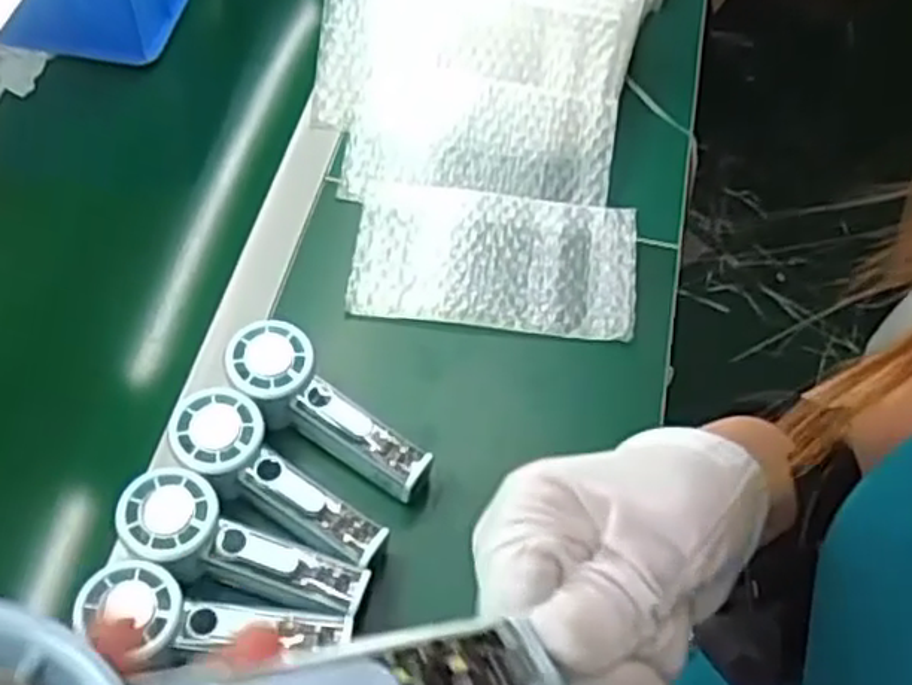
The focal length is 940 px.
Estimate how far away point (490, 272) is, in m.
0.728
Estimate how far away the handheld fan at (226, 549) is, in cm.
57.1
